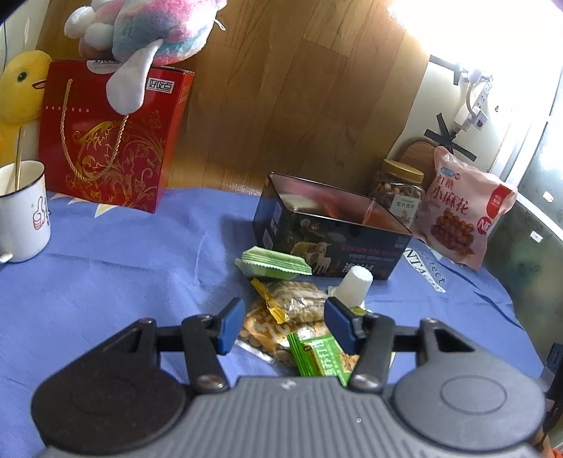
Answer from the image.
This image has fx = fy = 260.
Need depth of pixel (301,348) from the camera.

approximately 20.8 cm

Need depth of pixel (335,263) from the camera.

approximately 33.7 cm

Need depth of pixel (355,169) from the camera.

approximately 52.7 cm

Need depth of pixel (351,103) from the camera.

approximately 42.6 cm

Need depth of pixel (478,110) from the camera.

approximately 41.2 cm

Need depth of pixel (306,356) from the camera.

approximately 20.4 cm

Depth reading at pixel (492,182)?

approximately 45.9 cm

